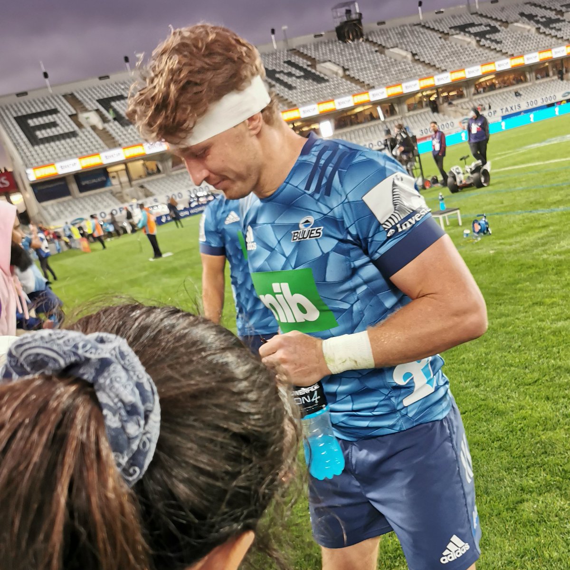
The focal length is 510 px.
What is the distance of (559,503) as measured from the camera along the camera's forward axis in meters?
2.84

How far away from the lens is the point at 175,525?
2.63 ft

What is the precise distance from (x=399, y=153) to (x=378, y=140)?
74.4 feet

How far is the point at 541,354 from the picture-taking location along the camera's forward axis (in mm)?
4453

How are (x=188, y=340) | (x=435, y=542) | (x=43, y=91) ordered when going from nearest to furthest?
(x=188, y=340), (x=435, y=542), (x=43, y=91)

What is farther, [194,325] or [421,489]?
[421,489]

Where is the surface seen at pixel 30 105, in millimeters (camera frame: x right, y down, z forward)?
(-19647, -13806, 39562)

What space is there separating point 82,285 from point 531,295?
1123cm

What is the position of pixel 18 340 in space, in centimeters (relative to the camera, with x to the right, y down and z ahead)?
(-38, 8, 74)

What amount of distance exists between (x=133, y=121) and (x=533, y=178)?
475 inches

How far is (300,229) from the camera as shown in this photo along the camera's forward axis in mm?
1742

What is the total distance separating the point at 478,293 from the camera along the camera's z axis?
5.08 ft

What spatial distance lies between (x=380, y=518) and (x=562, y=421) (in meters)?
2.21

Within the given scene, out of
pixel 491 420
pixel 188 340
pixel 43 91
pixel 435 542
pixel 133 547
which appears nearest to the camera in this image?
pixel 133 547

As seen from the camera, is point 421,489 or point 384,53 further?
point 384,53

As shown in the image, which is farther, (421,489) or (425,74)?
(425,74)

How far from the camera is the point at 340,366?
1.64 m

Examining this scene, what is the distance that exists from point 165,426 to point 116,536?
0.17m

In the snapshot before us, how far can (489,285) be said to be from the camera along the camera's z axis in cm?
638

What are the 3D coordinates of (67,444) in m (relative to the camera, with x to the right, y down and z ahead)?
(-0.28, 0.21, 0.67)

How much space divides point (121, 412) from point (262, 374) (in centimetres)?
36

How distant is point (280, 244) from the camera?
1.82m

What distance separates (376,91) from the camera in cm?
3950
